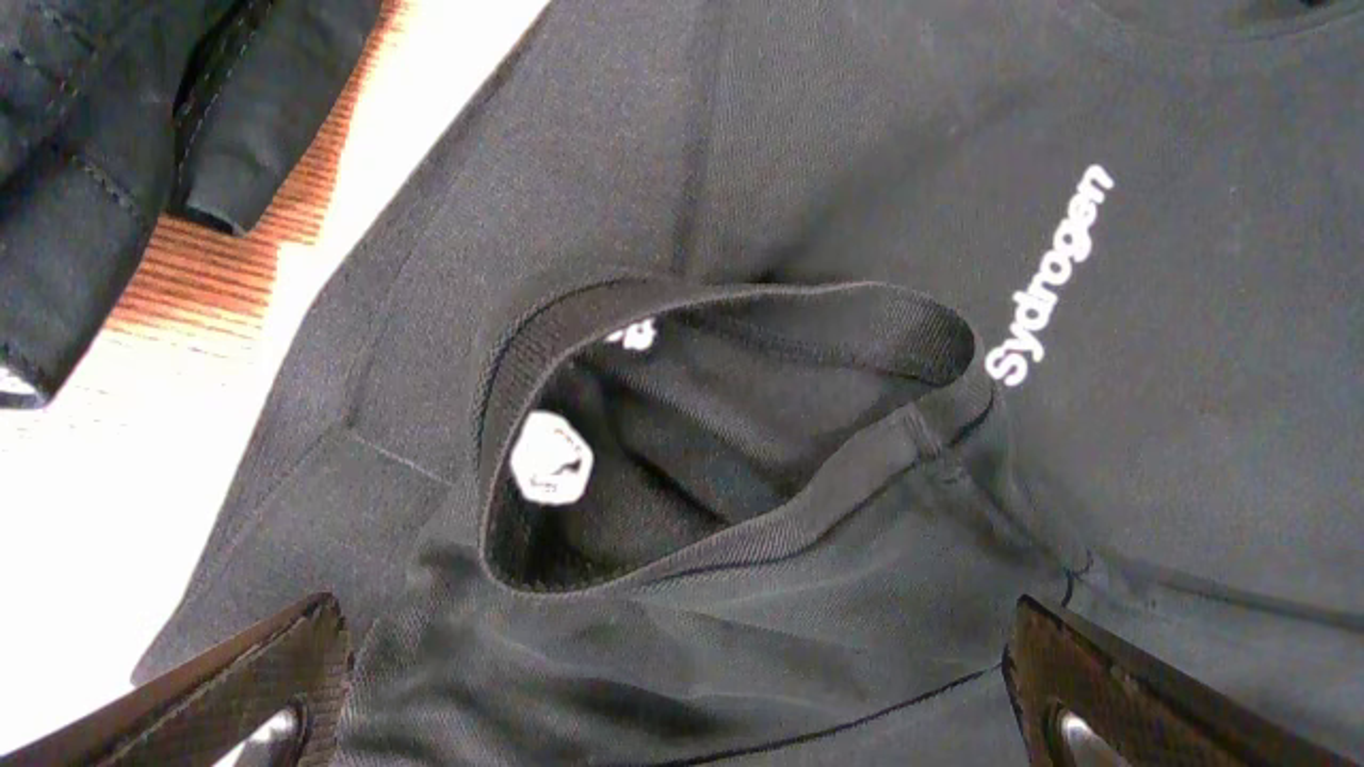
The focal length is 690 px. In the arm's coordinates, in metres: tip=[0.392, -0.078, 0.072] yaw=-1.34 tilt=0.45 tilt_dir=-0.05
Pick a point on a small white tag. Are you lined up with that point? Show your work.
Small white tag: at (550, 454)
Where the gripper would land: (646, 539)
Gap right in the picture ~ -0.019 m
Gap up in the picture ~ 0.018 m
Picture right, in the arm's axes = (cos(yaw), sin(yaw)) = (cos(-1.34), sin(-1.34)) = (0.229, -0.973)
Picture up, in the arm's axes = (-sin(yaw), cos(yaw)) = (0.973, 0.229)
Move = gap right * picture right + gap up * picture up = -0.019 * (0.229, -0.973) + 0.018 * (0.973, 0.229) = (0.013, 0.023) m
Goal = tip + move = (0.392, -0.078) + (0.013, 0.023) = (0.405, -0.055) m
Length of the move = sqrt(0.013**2 + 0.023**2) = 0.026 m
Lined up (within 0.02 m)? 0.026 >= 0.02, so no
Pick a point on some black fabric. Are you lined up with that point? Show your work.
Black fabric: at (158, 118)
Where the gripper would land: (646, 539)
Gap right in the picture ~ -0.093 m
Gap up in the picture ~ 0.080 m
Picture right, in the arm's axes = (cos(yaw), sin(yaw)) = (cos(-1.34), sin(-1.34)) = (0.229, -0.973)
Picture up, in the arm's axes = (-sin(yaw), cos(yaw)) = (0.973, 0.229)
Move = gap right * picture right + gap up * picture up = -0.093 * (0.229, -0.973) + 0.080 * (0.973, 0.229) = (0.057, 0.109) m
Goal = tip + move = (0.392, -0.078) + (0.057, 0.109) = (0.449, 0.031) m
Length of the move = sqrt(0.057**2 + 0.109**2) = 0.123 m
Lined up (within 0.02 m)? 0.123 >= 0.02, so no
